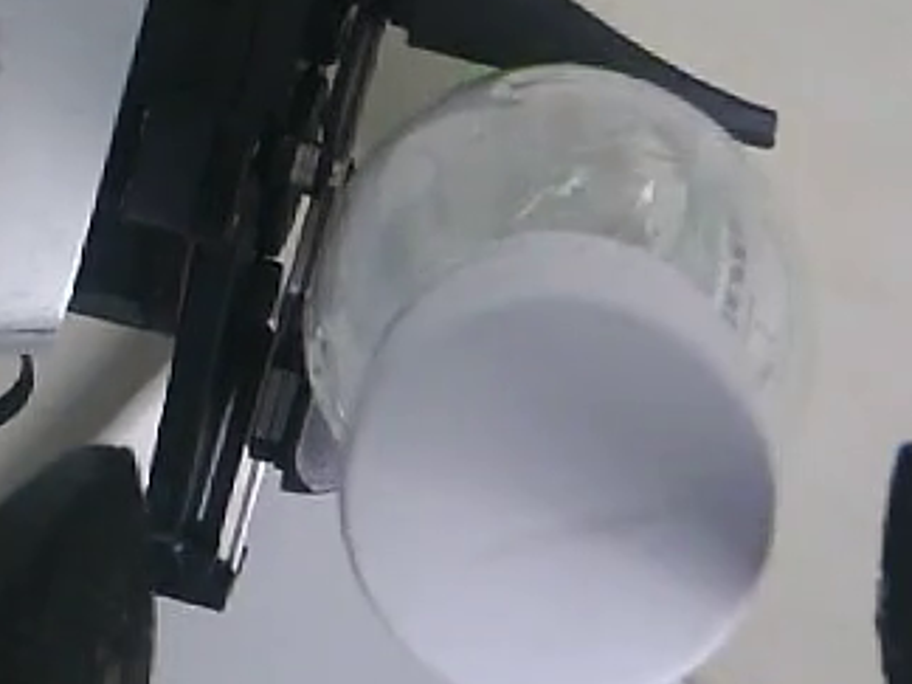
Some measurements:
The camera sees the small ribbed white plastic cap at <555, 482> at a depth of 0.116 metres.
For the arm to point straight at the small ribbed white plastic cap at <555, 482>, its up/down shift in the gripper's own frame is 0.007 metres up.
